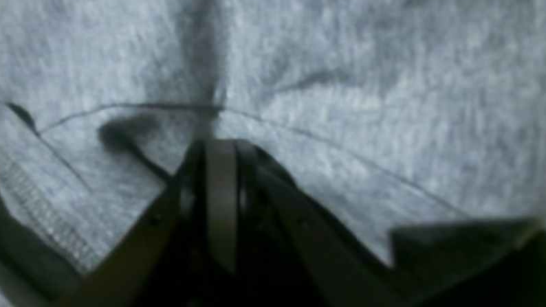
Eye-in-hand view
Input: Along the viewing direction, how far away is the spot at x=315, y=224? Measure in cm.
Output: 8.3 cm
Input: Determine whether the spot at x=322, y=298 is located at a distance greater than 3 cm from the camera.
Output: yes
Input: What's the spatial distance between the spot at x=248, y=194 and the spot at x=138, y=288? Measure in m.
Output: 0.040 m
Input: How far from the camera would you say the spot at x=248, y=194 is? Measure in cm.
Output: 9.5 cm
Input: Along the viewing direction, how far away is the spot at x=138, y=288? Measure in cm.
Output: 6.1 cm
